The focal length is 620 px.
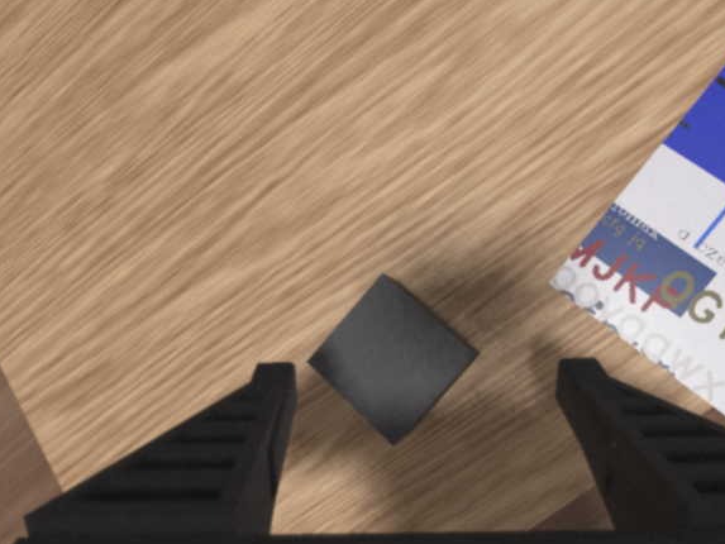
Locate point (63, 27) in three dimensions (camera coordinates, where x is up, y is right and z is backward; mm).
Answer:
(92, -112, -234)

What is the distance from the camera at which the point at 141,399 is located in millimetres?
207

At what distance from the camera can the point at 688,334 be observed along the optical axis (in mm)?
166

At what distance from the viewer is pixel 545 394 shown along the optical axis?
6.86 inches

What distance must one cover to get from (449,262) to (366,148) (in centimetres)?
4.6

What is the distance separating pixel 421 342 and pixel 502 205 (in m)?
0.05

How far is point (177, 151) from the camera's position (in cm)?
21.5

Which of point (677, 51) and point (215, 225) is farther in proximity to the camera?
point (215, 225)

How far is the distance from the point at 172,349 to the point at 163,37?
111 mm

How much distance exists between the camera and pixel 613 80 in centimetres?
18.0

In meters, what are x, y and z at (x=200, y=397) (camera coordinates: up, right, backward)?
(-0.041, -0.052, -0.202)

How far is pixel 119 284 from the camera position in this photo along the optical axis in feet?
0.70

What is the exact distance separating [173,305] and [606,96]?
0.15m

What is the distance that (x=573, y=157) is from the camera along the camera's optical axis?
0.591 feet

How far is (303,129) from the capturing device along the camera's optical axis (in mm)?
204

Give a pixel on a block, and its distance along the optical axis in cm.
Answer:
[392,358], 16.4 cm

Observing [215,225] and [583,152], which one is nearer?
[583,152]

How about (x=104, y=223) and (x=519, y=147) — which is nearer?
(x=519, y=147)
